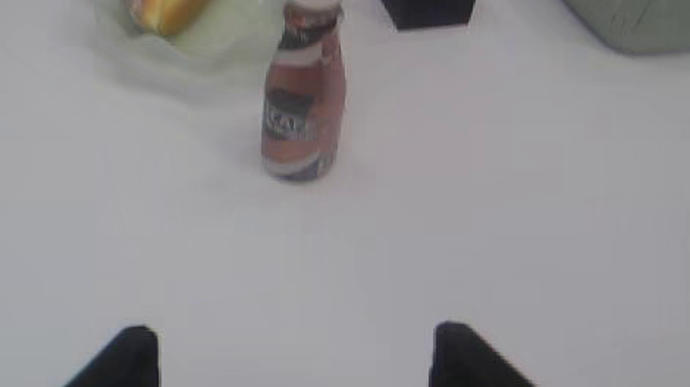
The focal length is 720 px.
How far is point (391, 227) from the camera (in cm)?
48.7
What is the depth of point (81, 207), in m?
0.48
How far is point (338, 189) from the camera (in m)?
0.51
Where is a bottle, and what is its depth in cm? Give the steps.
Position in the image: (306, 85)
Endpoints: (270, 65), (344, 72)
Size in pixels = √((344 - 270)² + (72 - 65)²) = 74 px
Actual size ≈ 4.7 cm
Distance = focal length · actual size / size in pixels = 720 · 4.7 / 74 = 45.7 cm
